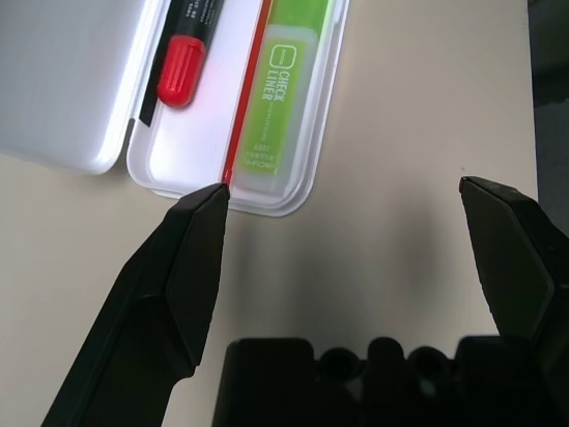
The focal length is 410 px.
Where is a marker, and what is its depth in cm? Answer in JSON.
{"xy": [191, 38], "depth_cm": 19.4}
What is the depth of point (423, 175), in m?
0.179
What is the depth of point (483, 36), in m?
0.189
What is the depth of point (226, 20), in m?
0.205
